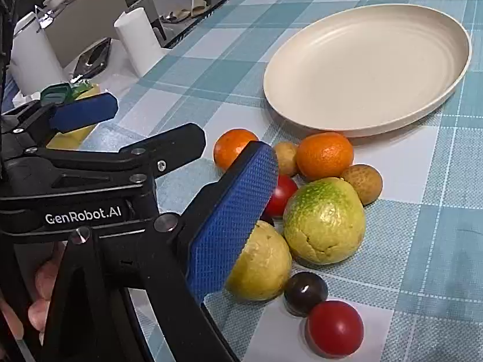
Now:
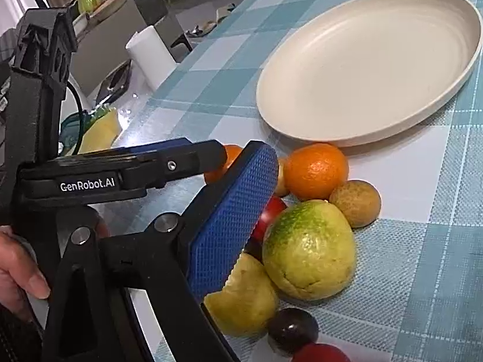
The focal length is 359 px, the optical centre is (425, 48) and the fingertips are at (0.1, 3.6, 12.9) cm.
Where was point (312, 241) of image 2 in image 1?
[334, 209]
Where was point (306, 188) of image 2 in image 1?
[319, 169]
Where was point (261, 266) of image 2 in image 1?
[280, 235]
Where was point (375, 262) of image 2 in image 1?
[376, 234]
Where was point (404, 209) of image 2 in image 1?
[400, 192]
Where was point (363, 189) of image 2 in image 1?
[369, 172]
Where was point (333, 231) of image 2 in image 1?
[351, 203]
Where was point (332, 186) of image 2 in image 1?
[342, 168]
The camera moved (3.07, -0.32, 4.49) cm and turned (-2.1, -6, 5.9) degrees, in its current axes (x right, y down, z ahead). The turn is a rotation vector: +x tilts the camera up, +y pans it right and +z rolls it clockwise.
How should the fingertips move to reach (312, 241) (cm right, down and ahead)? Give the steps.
In image 1: (334, 209)
Lens distortion: too large to triangulate
Depth by eye ≈ 14.7 cm
Right of the camera ≈ -5.4 cm
Down from the camera ≈ 9.2 cm
From the fingertips = (right, down, depth) − fingertips = (-5.4, 9.2, 14.7) − (0.1, 3.6, 12.9) = (-5.5, 5.6, 1.8) cm
Is that point where the fingertips would close? no
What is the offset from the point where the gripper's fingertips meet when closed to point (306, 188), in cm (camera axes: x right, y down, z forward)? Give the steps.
In image 1: (319, 169)
Lens distortion: large, but it has little effect on this depth
Without the rotation = (319, 169) rotated by (2.1, 6, -5.9) degrees = (371, 160)
Parallax in x = 371 − 306 = 65 px
Pixels from centre = 371 − 425 = -54 px
Depth = (focal length × move right − pixels from centre × move ahead) / parallax = (359 × 3.07 − (-54) × 4.49) / 65 = (1102.13 − (-242.46)) / 65 = 1344.59 / 65 = 20.7 cm
Right of the camera ≈ -7.6 cm
Down from the camera ≈ 8.9 cm
From the fingertips = (right, down, depth) − fingertips = (-7.6, 8.9, 20.7) − (0.1, 3.6, 12.9) = (-7.7, 5.3, 7.8) cm
Is that point where the fingertips would close? no
